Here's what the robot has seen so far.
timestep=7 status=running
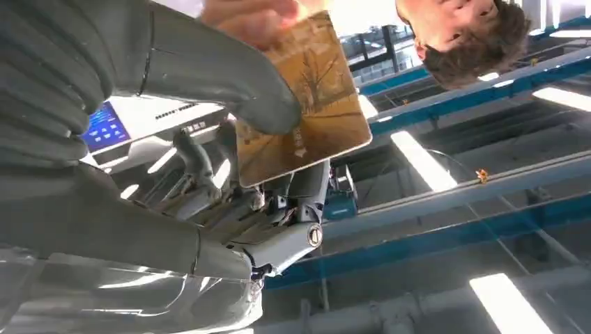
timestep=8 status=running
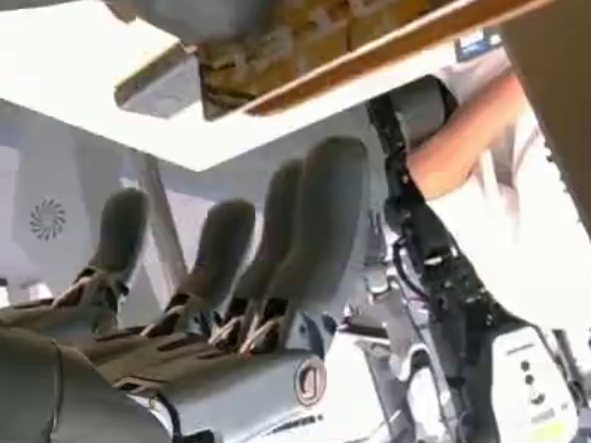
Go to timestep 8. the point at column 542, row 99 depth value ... 0.24 m
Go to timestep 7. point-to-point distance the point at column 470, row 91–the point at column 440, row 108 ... 0.41 m
